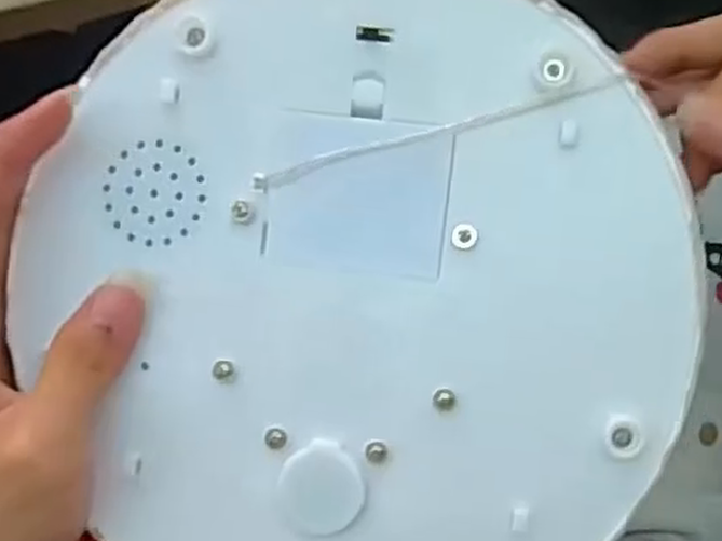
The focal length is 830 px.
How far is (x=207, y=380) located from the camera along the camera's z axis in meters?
0.27

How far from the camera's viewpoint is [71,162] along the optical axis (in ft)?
0.93

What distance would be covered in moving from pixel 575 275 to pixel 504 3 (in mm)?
83

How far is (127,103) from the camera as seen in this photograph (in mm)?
282

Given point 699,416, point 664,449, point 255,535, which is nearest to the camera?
point 664,449

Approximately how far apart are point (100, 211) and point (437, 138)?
109mm

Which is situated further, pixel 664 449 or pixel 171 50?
pixel 171 50

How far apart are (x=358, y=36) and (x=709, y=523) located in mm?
357

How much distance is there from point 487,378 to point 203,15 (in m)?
0.14

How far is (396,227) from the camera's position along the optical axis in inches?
10.24

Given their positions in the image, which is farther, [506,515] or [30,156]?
[30,156]

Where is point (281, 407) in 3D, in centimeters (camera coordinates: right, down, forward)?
(-2.4, 4.4, 26.2)

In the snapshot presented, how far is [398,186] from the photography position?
26.1 centimetres

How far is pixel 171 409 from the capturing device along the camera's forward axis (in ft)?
0.89

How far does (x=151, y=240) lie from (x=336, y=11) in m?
0.09

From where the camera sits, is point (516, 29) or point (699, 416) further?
point (699, 416)

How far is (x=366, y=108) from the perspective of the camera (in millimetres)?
266

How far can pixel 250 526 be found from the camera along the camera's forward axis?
10.18 inches

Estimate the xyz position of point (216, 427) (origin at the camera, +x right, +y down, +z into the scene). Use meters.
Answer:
(-0.045, 0.050, 0.266)

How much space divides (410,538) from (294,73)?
0.15 m

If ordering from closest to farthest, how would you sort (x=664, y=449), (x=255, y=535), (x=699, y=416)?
(x=664, y=449)
(x=255, y=535)
(x=699, y=416)

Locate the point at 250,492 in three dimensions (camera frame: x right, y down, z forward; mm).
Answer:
(-34, 70, 260)

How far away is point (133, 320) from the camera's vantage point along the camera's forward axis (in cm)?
27.0
